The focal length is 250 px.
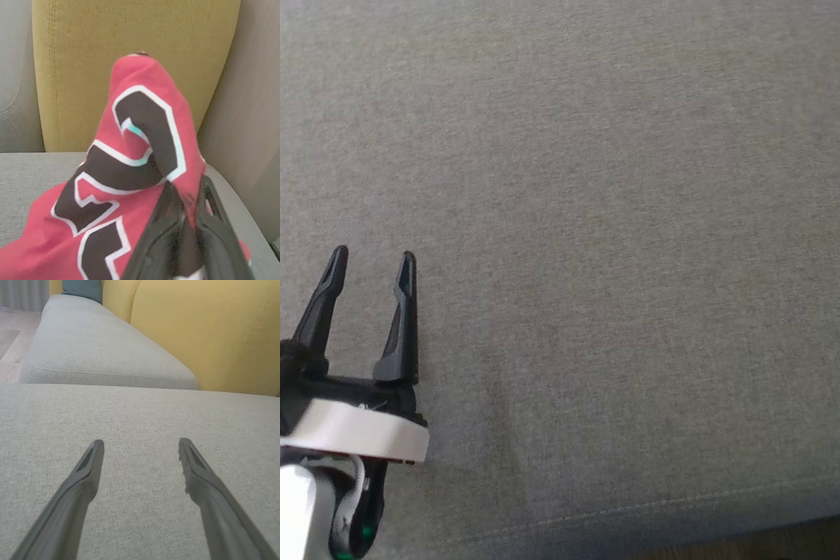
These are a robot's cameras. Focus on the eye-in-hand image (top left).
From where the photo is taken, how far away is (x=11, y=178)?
32.7cm

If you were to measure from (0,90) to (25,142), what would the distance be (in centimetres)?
10.7

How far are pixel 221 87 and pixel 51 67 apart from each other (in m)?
0.300

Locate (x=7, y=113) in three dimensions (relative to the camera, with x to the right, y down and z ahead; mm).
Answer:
(-231, -46, 502)

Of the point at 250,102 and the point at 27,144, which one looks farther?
the point at 27,144

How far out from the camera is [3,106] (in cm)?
50.6

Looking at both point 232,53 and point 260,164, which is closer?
point 260,164

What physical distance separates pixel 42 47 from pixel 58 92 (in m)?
0.066

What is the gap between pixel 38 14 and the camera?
0.379 meters

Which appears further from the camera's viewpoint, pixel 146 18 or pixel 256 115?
pixel 256 115

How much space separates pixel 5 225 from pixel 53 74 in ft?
0.777

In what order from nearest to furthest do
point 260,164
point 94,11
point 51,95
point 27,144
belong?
point 94,11 < point 260,164 < point 51,95 < point 27,144

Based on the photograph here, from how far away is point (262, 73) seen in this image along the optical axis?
0.393 metres

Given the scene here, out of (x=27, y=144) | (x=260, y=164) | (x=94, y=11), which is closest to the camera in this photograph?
(x=94, y=11)

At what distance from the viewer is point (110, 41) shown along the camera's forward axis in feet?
1.231

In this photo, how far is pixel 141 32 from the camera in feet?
1.223

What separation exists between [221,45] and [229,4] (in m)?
0.058

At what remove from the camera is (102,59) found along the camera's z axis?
1.274 ft

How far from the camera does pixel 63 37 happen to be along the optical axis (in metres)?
0.378

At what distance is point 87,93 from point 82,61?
0.165 feet

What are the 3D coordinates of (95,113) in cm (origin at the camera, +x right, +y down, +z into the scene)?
(-7.1, -4.2, 44.3)

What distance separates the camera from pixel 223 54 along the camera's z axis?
1.381 ft

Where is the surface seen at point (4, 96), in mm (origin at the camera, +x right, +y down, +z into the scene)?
(-244, -77, 519)
